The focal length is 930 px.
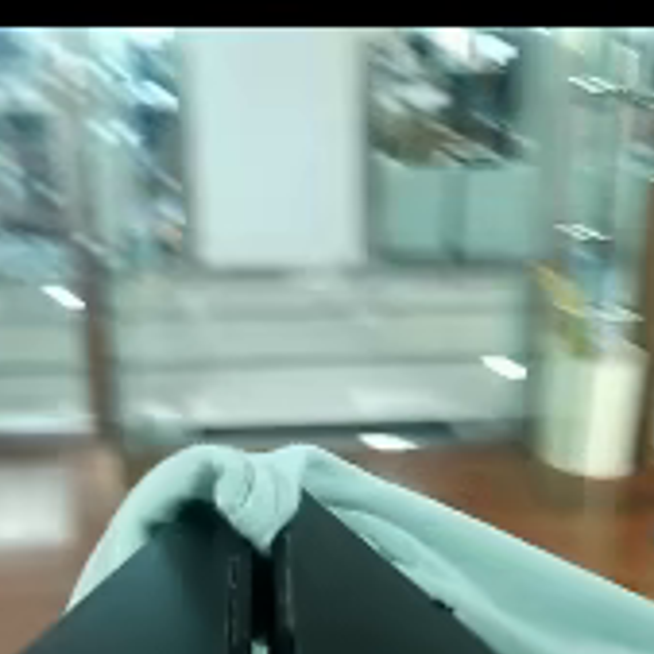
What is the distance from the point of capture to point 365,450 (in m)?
1.544

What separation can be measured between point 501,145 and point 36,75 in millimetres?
685

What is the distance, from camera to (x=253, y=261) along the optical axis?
4.836 ft

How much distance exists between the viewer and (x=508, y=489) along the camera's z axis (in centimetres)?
143.2

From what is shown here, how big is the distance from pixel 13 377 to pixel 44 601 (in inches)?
18.62

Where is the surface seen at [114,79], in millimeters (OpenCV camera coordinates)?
(-299, -348, 1307)

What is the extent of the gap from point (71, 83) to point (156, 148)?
15.0 centimetres

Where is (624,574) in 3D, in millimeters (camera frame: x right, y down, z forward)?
(390, 325, 1228)

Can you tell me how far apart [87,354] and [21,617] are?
1.631 feet

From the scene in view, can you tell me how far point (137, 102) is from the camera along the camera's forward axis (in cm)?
132.6

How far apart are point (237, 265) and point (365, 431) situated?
37.1 cm

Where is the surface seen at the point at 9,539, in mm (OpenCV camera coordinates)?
(-446, 300, 1276)

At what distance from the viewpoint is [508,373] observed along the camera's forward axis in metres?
1.597

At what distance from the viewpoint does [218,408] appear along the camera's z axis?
5.137 feet

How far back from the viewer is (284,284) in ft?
4.928

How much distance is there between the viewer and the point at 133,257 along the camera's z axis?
1442 millimetres

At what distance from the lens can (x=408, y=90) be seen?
1.376 meters

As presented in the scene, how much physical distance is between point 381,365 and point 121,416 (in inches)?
17.54
